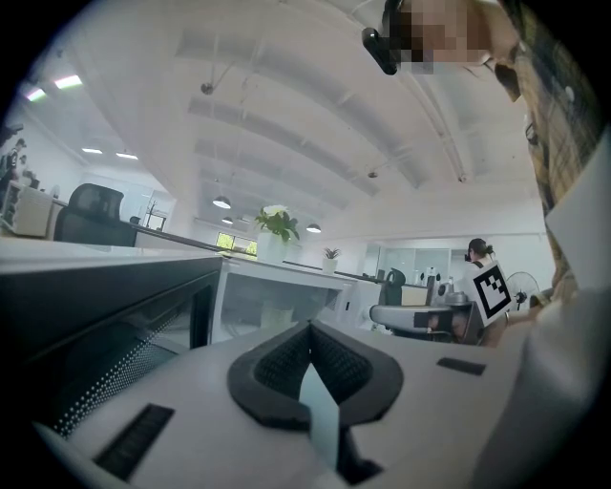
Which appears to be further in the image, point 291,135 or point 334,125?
point 291,135

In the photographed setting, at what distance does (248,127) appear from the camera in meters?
2.498

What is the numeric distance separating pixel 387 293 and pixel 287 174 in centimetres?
393.7

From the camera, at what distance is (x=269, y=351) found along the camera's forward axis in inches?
2.40

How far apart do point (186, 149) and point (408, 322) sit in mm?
4910

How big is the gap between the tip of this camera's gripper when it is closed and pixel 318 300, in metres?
0.354

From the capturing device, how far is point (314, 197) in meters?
4.579

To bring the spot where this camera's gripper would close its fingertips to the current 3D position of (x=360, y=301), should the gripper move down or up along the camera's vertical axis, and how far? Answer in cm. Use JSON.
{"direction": "down", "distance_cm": 9.7}

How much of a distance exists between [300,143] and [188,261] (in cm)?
370.9

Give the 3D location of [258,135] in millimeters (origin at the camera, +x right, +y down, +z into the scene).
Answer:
(-1115, -2528, 2713)

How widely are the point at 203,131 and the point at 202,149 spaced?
0.633 meters

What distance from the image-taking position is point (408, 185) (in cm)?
322.2

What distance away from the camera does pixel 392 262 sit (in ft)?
15.134

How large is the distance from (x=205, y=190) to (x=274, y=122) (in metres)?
3.494

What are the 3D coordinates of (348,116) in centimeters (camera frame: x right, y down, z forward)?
(72.0, -223.3, 194.5)

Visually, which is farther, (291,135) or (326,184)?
(326,184)

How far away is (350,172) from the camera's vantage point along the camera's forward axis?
3.525 metres

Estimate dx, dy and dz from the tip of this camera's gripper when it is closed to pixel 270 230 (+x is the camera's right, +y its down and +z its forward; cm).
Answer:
(-9.5, -9.0, 22.6)

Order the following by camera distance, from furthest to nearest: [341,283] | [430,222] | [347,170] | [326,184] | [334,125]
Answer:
[326,184], [347,170], [430,222], [334,125], [341,283]

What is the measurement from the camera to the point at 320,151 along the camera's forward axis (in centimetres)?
307.6

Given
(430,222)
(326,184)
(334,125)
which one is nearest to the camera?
(334,125)

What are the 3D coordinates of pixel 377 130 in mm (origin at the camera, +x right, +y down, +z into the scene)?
(1294, -2132, 2074)

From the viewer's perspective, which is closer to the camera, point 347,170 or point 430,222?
point 430,222

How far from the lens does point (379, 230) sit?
3.843 meters

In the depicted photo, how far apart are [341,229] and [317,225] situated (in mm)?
939

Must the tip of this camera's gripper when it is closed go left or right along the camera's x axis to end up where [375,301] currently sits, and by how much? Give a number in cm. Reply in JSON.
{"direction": "right", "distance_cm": 18.9}

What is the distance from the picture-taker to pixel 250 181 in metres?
4.170
